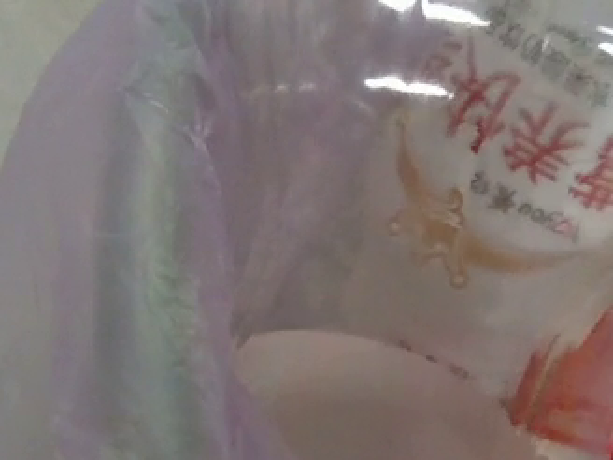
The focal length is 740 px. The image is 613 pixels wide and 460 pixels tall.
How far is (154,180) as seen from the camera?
0.069m

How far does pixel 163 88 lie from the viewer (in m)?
0.074

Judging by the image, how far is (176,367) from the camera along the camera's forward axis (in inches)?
2.37

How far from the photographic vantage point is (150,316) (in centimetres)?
6.2

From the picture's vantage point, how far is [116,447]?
5.9 centimetres

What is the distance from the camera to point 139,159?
0.070 meters

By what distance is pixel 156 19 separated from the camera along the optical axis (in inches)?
3.10

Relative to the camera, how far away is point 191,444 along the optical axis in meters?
0.058
